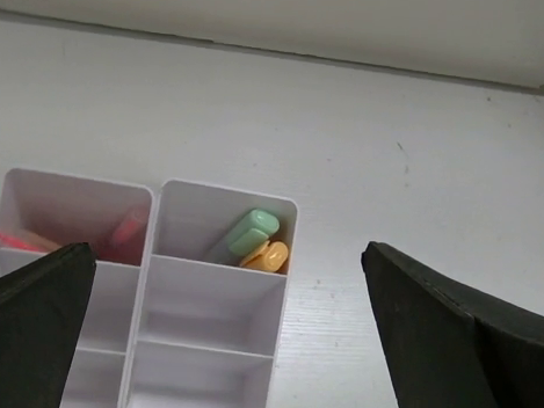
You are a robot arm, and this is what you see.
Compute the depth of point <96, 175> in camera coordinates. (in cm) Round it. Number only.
43
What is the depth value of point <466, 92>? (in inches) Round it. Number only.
24
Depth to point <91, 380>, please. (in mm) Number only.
340
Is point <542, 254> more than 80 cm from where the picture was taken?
no
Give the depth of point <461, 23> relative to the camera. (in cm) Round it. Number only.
56
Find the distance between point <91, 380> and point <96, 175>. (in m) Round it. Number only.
0.19
